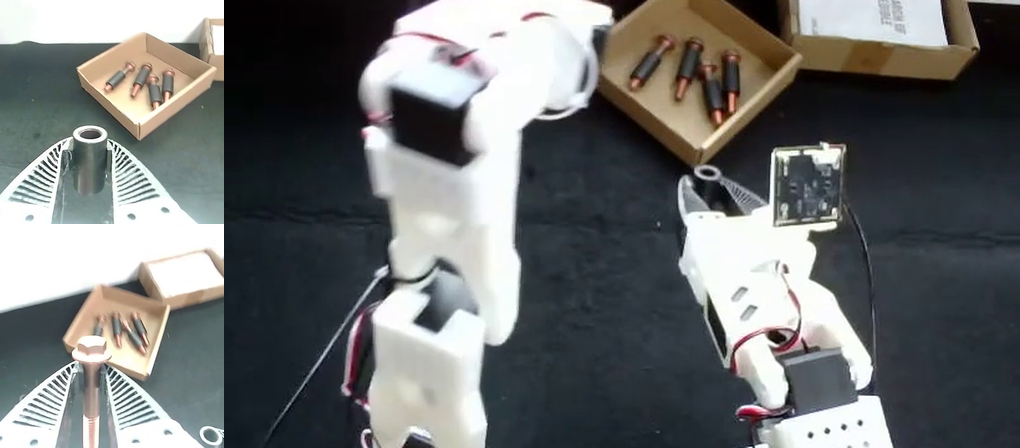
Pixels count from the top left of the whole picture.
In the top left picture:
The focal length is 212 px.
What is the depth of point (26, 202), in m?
0.081
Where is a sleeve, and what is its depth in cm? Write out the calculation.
Location: (89, 161)
Endpoints: (88, 195), (90, 125)
Size in the image = √((90 - 88)² + (195 - 125)²) = 70 px
Actual size ≈ 4.3 cm
Depth = focal length × actual size / size in the image = 212 × 4.3 / 70 = 13.0 cm
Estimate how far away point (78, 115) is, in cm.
34.1
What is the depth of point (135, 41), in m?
0.388
